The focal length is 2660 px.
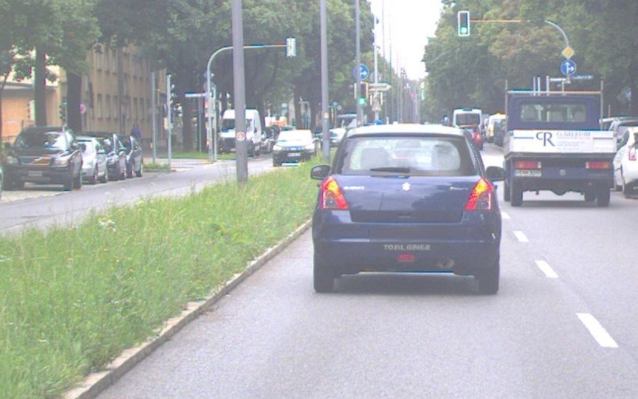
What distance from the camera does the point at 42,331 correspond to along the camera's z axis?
14.3m

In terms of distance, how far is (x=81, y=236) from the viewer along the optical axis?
20734 mm

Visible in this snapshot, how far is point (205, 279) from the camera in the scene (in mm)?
20805

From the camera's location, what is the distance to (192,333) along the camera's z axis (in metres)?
18.0

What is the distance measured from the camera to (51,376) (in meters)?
13.2

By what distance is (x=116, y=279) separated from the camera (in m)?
17.2

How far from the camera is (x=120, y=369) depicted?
15.1 metres

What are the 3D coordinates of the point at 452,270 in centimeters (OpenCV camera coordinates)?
(117, 62, 2324)

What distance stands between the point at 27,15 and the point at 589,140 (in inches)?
1205

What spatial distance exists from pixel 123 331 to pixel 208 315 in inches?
189

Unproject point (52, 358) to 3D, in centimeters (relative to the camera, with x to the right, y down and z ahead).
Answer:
(-135, 80, 1355)

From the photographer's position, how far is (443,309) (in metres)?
21.8

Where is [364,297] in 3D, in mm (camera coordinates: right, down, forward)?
(398, 848, 23176)

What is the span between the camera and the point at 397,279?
23.2 m
